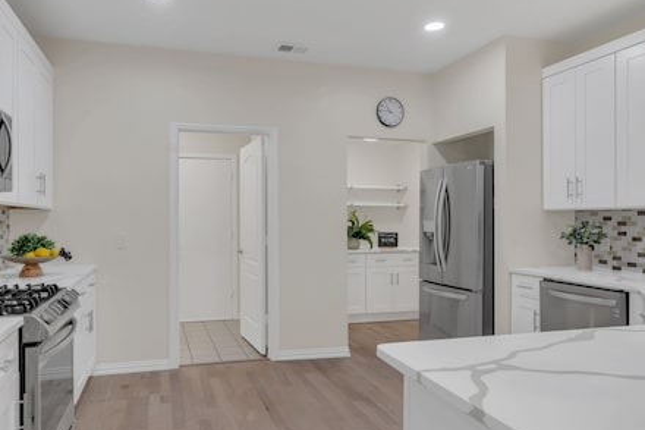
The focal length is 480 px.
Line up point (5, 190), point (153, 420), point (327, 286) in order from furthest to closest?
point (327, 286) > point (153, 420) > point (5, 190)

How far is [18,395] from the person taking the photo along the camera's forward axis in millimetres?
1713

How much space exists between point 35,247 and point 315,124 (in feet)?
8.20

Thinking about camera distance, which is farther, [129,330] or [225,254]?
[225,254]

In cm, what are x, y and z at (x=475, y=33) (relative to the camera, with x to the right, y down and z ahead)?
(116, -139, 383)

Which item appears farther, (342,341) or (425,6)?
(342,341)

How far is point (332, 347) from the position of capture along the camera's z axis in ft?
14.4

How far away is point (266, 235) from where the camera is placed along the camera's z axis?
4.29 meters

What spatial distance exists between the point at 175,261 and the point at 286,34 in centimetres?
202

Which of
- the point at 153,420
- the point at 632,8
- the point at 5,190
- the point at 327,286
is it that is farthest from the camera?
the point at 327,286

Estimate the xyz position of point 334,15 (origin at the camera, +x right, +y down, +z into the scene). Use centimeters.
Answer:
(8, -139, 341)

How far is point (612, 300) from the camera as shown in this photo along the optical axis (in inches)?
119

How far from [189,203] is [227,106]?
6.19 ft

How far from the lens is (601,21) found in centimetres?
371

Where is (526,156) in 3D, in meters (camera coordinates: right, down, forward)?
(1.60, -0.46, 3.95)

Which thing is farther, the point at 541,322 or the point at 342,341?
the point at 342,341

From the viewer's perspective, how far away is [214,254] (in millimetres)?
5742

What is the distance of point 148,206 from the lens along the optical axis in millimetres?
3835

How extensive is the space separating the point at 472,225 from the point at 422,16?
64.0 inches

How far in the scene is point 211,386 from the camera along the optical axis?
3497 mm

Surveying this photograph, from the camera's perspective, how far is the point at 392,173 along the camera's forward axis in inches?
260

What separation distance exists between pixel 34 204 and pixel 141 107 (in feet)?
4.05

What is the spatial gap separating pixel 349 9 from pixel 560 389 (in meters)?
2.91
